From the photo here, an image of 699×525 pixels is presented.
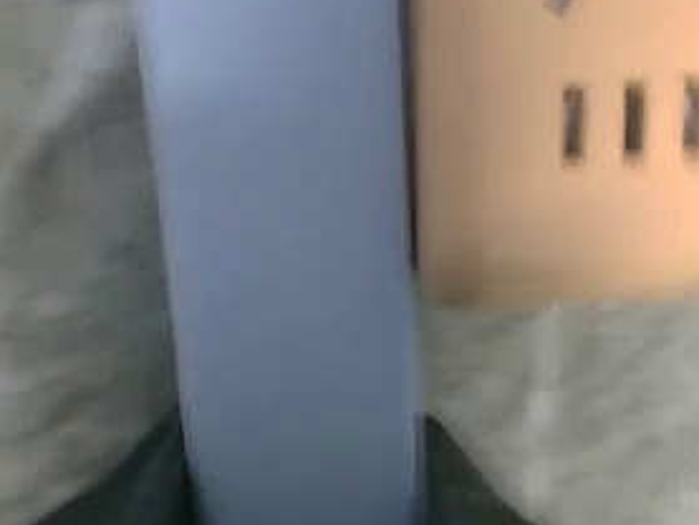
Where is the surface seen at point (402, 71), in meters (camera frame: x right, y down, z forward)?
(0.005, -0.019, 0.101)

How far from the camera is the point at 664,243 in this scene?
104mm

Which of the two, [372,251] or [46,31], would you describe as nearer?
[372,251]

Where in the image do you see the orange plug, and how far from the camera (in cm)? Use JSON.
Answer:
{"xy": [677, 21], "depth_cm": 9.8}

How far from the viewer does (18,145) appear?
0.136 meters

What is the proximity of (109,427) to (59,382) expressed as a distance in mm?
11

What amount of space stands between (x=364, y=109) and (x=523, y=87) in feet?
0.052

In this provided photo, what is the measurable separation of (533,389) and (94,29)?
9.8 centimetres

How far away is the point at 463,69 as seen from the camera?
9.7 cm

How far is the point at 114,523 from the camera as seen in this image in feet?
0.317

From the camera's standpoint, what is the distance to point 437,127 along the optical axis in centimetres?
9.9

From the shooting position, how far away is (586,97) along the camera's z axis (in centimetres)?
9.9

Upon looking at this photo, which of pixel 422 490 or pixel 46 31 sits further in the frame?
pixel 46 31

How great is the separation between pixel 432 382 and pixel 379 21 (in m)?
0.085

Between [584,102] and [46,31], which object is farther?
[46,31]

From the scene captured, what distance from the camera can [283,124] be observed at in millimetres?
101

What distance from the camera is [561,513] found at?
0.620 ft

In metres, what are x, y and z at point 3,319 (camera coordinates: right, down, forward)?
(-0.049, 0.008, 0.140)

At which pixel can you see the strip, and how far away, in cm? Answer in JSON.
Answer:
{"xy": [286, 336], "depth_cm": 10.7}
